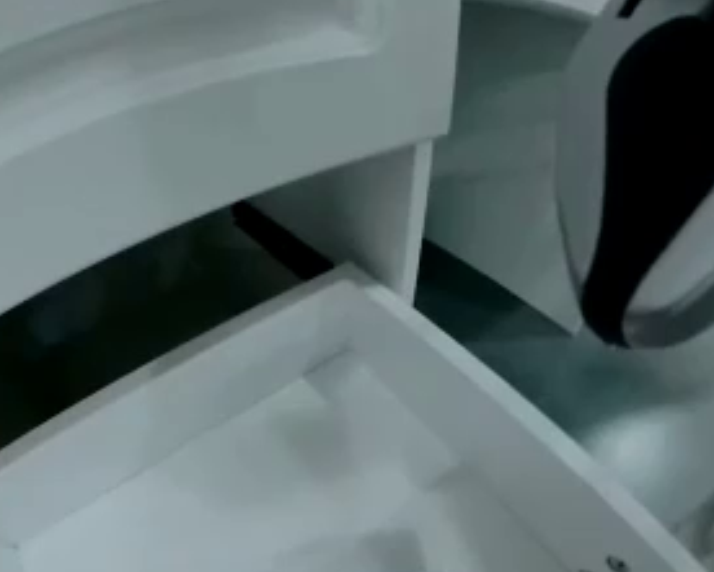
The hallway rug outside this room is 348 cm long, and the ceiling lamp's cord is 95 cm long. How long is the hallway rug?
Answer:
348 cm
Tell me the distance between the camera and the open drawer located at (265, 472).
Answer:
25.7 cm.
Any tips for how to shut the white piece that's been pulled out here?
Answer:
Push its front gently and evenly.
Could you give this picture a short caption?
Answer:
An empty white drawer pulled open
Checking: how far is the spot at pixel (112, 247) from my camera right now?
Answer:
12.8 cm.
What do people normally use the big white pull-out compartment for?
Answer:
It's normally used for storing things like clothes or small household items.
